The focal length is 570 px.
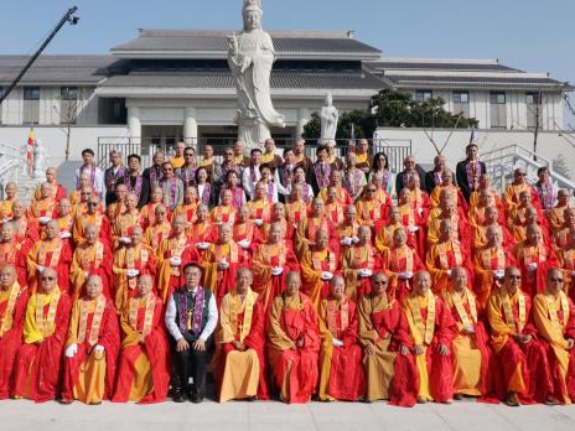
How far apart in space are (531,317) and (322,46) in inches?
1246

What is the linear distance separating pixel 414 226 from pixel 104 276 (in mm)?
4248

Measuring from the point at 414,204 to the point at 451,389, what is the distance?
3.28 m

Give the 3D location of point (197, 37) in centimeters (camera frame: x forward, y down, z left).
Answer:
(3719, -1182, 597)

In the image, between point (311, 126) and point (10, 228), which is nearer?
point (10, 228)

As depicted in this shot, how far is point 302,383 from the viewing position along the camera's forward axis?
5838 millimetres

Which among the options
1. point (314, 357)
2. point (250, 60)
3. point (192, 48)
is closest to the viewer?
point (314, 357)

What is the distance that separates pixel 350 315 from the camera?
248 inches

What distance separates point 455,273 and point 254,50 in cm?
794

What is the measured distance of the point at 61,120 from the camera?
35.5 meters

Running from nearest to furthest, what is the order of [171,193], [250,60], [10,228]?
[10,228] < [171,193] < [250,60]

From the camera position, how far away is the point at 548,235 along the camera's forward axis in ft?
26.2

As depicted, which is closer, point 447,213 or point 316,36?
point 447,213

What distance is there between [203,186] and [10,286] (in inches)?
146

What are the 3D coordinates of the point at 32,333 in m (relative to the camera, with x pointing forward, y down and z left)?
(5.88, 1.24, 2.66)

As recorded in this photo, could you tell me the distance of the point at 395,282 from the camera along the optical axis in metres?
6.90

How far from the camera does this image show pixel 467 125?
99.3 ft

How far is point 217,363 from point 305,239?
7.31 feet

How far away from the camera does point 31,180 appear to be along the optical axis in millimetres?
13057

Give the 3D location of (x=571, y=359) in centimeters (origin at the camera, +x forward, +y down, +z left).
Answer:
(607, 146, -288)

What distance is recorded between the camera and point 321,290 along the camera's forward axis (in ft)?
22.1

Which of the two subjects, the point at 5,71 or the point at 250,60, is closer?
the point at 250,60

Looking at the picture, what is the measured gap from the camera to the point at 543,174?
9.50m
